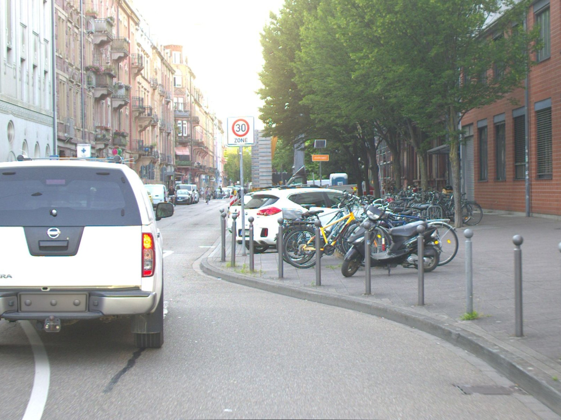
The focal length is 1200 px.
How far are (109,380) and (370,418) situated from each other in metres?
2.49

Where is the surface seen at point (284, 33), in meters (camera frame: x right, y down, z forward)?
(0.20, -8.68, 59.39)

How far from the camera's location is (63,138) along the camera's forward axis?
6237cm

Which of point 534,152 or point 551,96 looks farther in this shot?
point 534,152

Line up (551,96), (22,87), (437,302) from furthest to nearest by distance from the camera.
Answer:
1. (22,87)
2. (551,96)
3. (437,302)

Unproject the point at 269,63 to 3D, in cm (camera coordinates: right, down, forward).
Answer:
(-52, -705, 5809)

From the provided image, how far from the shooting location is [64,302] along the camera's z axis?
32.5 feet

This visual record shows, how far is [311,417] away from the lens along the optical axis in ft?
27.0

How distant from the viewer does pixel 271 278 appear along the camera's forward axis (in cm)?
1888

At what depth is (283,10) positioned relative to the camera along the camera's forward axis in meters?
60.4

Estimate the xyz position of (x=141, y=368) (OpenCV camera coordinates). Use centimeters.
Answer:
(-117, 133, 1014)

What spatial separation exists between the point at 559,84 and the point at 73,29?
115ft

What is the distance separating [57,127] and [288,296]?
45391mm

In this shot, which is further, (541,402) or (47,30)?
(47,30)

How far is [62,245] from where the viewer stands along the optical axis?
9.99 m

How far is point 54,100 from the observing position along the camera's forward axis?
59975 millimetres

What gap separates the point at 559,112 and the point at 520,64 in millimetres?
4800

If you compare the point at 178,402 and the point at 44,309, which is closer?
the point at 178,402

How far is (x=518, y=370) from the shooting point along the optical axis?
9.84m

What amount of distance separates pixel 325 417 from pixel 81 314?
2748mm

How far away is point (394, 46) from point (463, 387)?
2592cm

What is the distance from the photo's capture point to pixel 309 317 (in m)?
14.3

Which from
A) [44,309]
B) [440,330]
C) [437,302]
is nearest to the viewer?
[44,309]
